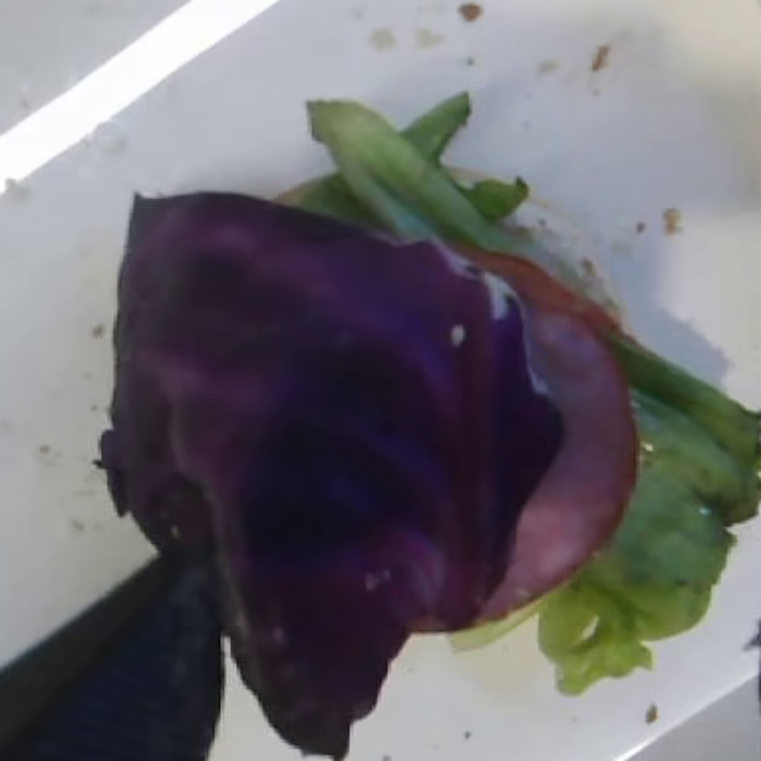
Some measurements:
Could you estimate how far the red tomato slice at (575,465) is from the fingertips of the gripper? Use a full sentence.
The Euclidean distance from the gripper fingertips to the red tomato slice at (575,465) is 0.037 metres.
You're trying to reach the cabbage at (328,457). Move left or right? Use a full sentence.
The lateral correction needed for the cabbage at (328,457) is to the left.
what is distance of the cabbage at (328,457) to the camera
Use a full sentence.
The cabbage at (328,457) lies at roughly 0.142 metres from the camera.
How far is the cabbage at (328,457) from the tool's pointing line, up or down, in the wrist camera image? Use a full sentence.
In the gripper frame, the vertical correction needed to align with the cabbage at (328,457) is 0.009 metres up.
